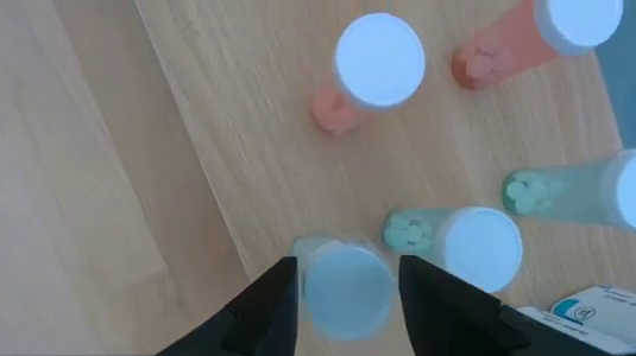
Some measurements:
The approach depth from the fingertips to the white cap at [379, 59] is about 23 millimetres.
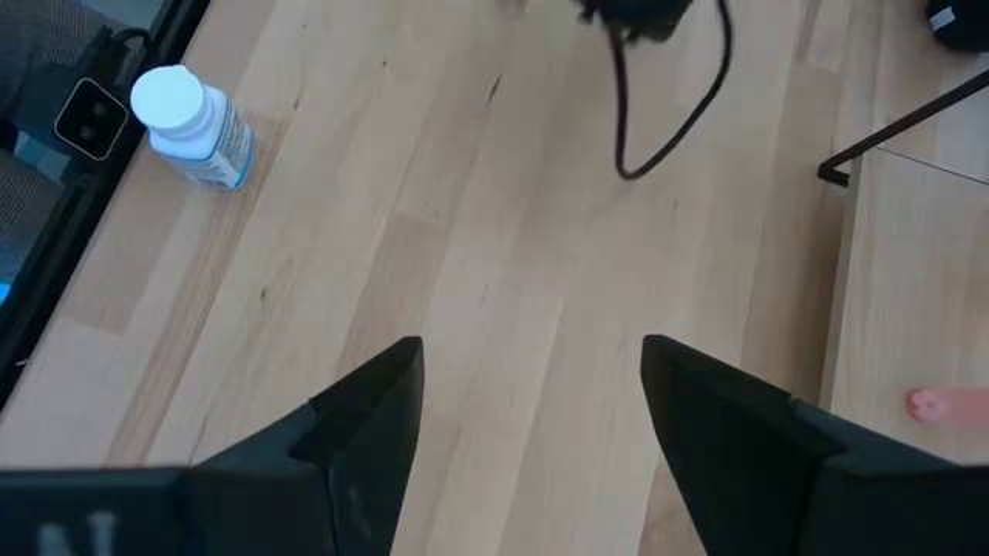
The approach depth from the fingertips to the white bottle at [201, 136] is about 220 millimetres.
